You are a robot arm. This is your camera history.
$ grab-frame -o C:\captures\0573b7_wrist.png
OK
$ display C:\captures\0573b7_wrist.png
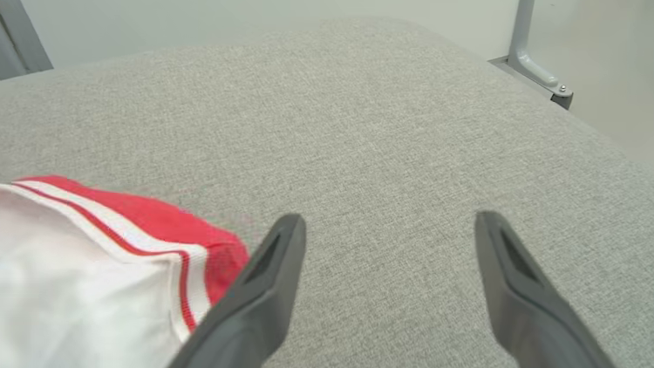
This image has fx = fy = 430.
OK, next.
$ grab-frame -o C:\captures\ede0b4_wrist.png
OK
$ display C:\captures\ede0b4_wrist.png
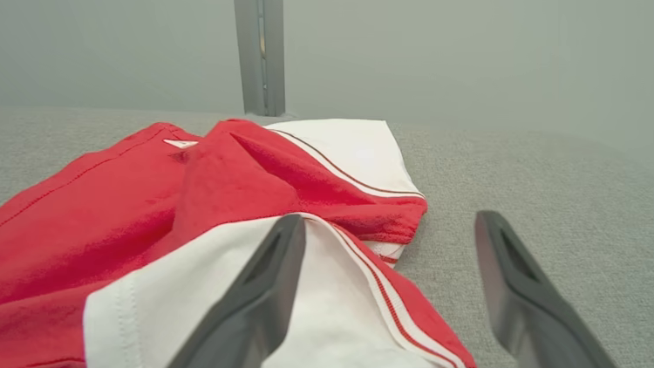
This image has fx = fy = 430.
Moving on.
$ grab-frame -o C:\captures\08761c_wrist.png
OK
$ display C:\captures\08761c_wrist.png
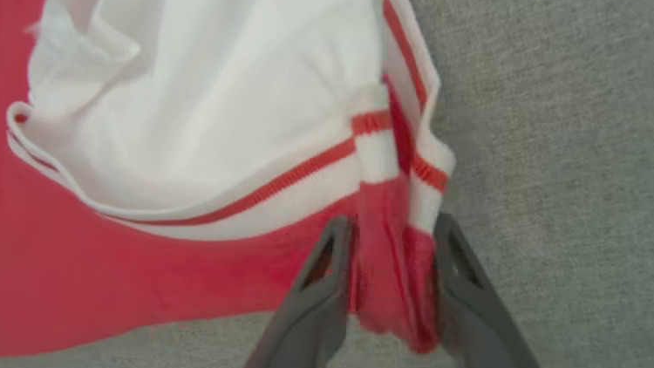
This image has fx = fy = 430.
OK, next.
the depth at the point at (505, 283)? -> 0.118 m.
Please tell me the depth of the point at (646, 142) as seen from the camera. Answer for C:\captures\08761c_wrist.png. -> 0.099 m.
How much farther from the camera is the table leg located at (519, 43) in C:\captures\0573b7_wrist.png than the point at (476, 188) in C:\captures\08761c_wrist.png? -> 0.891 m.
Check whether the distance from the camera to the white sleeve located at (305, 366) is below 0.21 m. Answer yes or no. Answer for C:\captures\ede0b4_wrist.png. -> Yes.
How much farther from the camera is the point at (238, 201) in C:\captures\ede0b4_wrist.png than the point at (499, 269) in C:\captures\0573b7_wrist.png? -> 0.140 m.
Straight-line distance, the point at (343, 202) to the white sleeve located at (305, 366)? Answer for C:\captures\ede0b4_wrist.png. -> 0.138 m.
